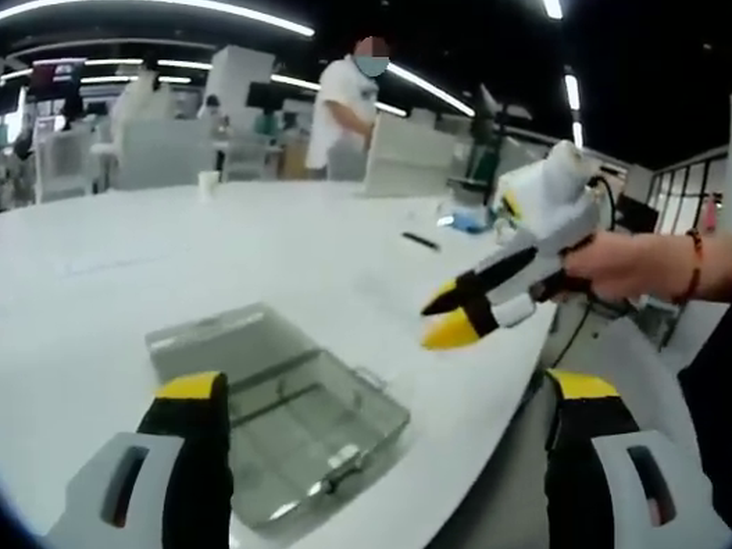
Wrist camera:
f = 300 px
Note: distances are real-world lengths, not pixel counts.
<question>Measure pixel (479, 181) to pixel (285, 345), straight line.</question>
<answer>77.0 inches</answer>
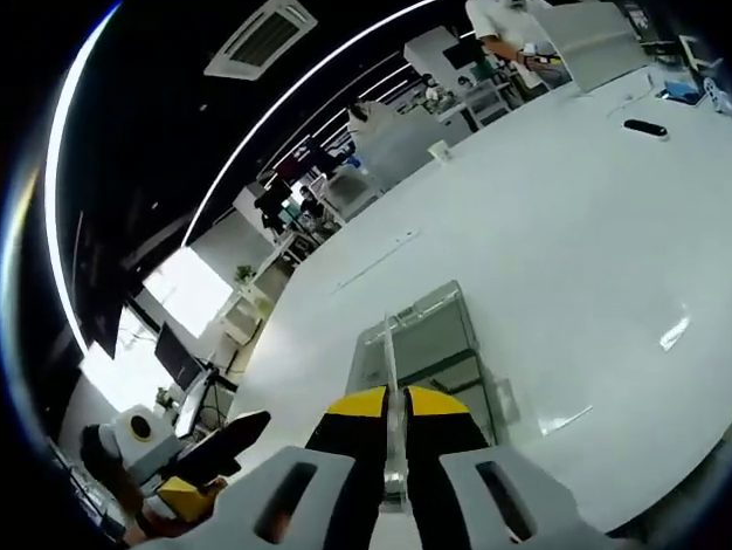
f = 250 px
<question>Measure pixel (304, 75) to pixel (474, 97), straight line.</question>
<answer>93.0 inches</answer>
